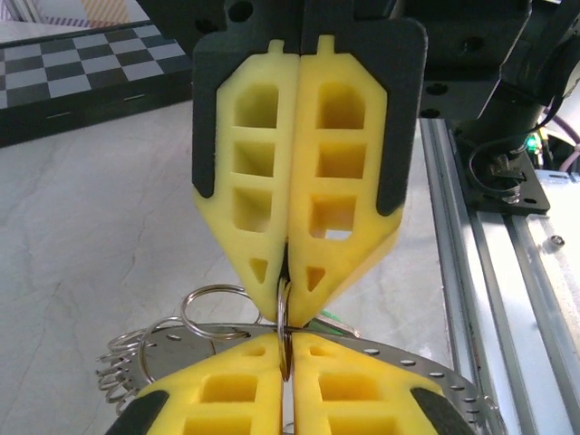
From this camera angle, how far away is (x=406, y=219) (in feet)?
1.01

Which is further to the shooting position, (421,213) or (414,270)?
(421,213)

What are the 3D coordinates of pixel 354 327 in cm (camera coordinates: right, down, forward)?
(4.7, 7.3, 23.9)

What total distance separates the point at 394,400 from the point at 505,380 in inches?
8.09

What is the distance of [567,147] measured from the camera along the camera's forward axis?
37.9 centimetres

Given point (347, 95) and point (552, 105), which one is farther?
point (552, 105)

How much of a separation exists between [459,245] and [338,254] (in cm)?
24.8

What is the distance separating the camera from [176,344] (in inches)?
4.76

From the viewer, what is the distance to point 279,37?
77 millimetres

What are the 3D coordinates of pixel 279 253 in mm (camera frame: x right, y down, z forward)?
(-1, 8, 83)

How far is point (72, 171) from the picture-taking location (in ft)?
1.14

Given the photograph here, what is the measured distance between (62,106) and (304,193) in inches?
15.60

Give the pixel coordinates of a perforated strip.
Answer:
(390, 352)

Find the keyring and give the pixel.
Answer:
(283, 313)

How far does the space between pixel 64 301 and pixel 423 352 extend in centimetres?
24.8

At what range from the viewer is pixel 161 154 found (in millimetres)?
368

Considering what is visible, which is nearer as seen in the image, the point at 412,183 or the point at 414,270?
the point at 414,270

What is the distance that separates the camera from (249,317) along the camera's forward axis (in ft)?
0.80

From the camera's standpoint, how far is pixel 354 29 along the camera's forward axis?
7.2 cm
